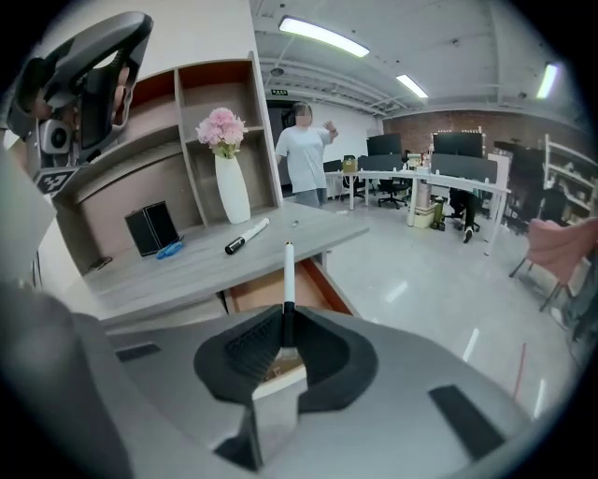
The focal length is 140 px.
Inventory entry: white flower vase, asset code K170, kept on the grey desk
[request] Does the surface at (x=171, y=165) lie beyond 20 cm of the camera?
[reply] Yes.
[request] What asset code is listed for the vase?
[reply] K170
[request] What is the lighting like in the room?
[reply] Bright, from ceiling strip lights
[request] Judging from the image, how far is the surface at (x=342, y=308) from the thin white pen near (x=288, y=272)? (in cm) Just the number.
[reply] 16.5
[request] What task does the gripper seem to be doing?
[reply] Handling a marker near an open drawer
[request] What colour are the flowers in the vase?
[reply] The flowers are pink.
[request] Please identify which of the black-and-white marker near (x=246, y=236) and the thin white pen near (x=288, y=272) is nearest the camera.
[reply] thin white pen
